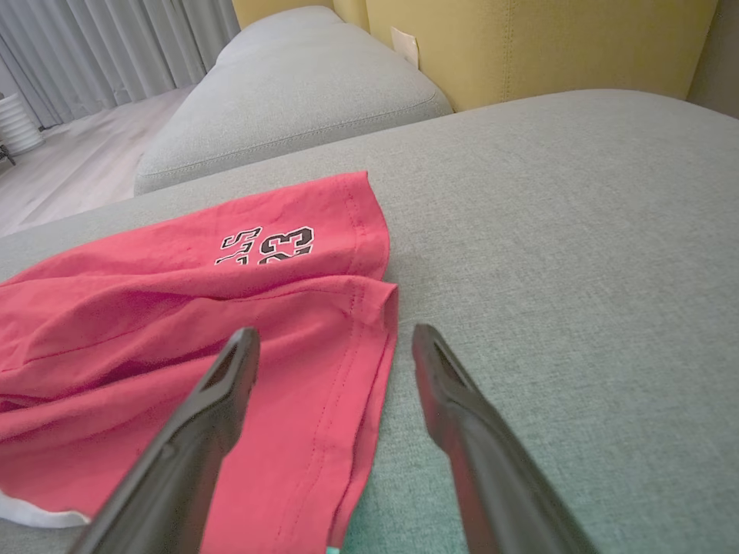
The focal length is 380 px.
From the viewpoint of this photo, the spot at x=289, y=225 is 220mm away.
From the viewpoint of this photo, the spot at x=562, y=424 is 149mm away.
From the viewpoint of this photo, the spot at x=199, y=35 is 3096mm away.
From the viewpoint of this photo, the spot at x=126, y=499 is 54mm away.
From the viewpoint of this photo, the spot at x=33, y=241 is 353mm away.
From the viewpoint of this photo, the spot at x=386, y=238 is 199mm away.
